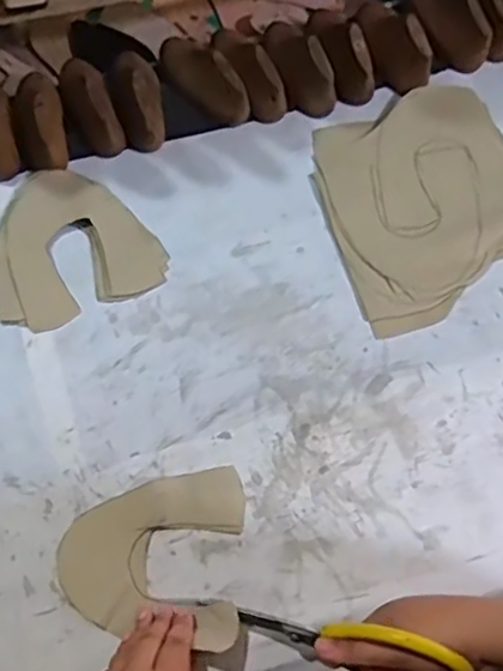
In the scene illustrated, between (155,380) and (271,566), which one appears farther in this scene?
(155,380)

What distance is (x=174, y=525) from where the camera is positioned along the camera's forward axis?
22.82 inches

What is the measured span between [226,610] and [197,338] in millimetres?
267

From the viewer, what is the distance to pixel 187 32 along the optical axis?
42.62 inches

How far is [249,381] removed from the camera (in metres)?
0.66

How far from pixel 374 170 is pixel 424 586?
0.44 metres

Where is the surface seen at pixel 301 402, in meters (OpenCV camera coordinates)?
(0.045, 0.066, 0.650)

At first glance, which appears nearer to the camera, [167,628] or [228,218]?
[167,628]

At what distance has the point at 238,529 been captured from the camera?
587 millimetres

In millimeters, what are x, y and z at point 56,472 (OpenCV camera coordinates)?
(-179, 126, 598)

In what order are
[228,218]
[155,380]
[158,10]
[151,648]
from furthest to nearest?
1. [158,10]
2. [228,218]
3. [155,380]
4. [151,648]

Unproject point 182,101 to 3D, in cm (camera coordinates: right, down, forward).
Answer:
(-8.1, -25.7, 80.6)

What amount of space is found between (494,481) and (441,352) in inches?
5.20

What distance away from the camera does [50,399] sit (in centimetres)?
63.3

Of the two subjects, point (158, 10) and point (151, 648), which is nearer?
point (151, 648)

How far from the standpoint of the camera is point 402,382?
66.7cm

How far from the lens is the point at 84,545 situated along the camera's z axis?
568 millimetres

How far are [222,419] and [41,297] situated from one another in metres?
0.22

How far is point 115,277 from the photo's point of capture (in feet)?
2.31

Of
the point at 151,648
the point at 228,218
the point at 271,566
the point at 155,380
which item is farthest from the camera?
the point at 228,218

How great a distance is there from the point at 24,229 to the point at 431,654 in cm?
54.2

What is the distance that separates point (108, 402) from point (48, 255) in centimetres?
17.3

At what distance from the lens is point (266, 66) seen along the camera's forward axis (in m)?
0.78
